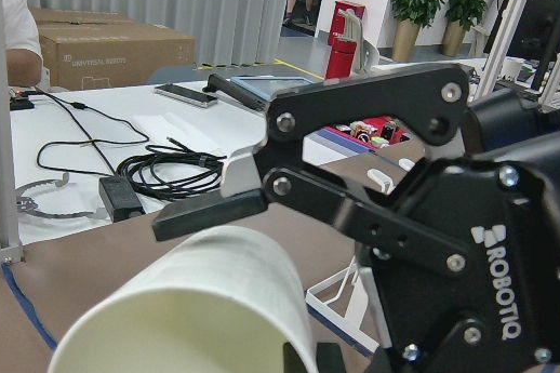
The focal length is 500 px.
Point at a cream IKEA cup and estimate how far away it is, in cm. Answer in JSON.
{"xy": [183, 343], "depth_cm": 19.7}
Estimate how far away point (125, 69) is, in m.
2.974
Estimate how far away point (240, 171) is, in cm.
16.2
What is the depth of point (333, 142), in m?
1.234
